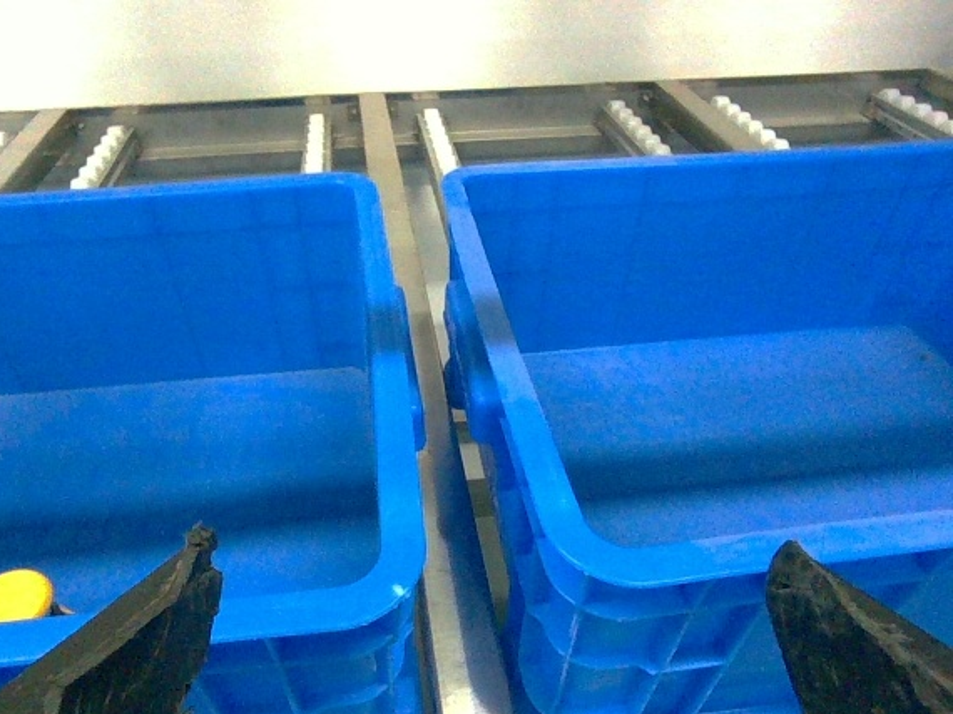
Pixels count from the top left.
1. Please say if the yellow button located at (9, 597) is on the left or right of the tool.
left
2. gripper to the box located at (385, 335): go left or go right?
left
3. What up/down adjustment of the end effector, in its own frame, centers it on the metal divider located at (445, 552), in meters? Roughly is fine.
down: 0.20
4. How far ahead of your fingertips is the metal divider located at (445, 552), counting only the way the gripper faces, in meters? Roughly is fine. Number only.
0.23
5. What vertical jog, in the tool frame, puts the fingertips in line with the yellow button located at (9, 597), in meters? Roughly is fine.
down: 0.15
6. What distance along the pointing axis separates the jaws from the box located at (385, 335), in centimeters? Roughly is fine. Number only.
21
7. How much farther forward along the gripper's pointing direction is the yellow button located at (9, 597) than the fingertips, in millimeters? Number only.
143
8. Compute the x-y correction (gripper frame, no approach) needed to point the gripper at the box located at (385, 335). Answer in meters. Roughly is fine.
left: 0.03 / down: 0.05
